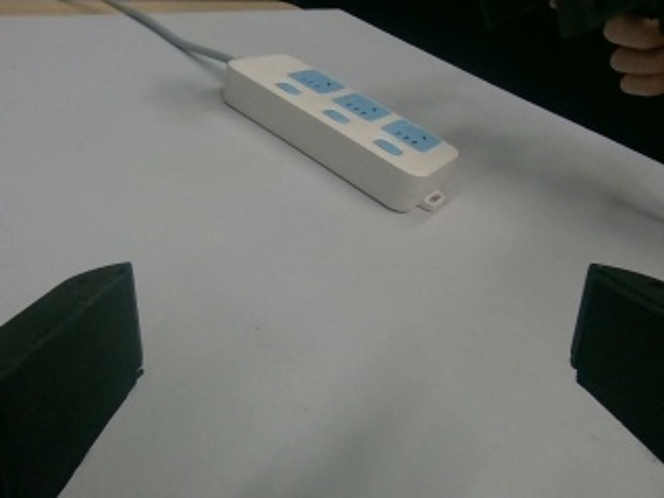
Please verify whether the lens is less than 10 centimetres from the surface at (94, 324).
Yes.
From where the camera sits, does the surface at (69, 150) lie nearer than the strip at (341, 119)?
Yes.
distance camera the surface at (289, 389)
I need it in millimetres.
171 millimetres.
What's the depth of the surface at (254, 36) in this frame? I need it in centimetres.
45 centimetres.
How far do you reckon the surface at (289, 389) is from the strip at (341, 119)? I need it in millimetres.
187 millimetres.
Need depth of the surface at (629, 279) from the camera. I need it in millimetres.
83 millimetres.
